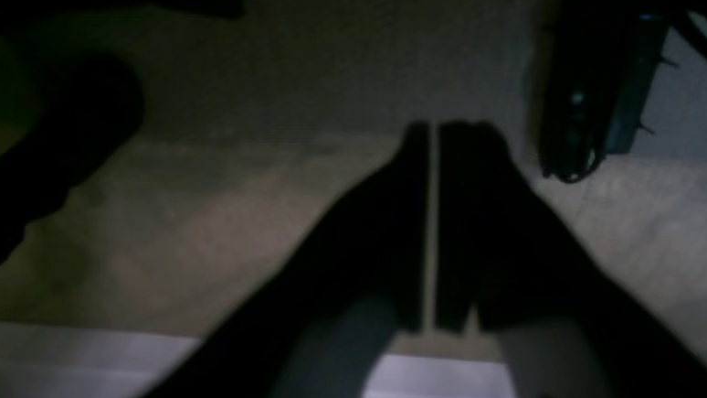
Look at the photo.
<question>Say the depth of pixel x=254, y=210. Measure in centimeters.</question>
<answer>about 77 centimeters</answer>
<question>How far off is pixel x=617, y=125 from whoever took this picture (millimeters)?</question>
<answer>about 519 millimeters</answer>
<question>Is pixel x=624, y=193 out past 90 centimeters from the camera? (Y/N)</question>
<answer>N</answer>
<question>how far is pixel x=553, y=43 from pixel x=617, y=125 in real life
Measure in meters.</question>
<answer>about 0.12 meters</answer>
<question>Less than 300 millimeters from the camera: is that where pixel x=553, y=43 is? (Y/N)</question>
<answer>N</answer>
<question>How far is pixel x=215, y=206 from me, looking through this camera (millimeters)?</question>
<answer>about 777 millimeters</answer>
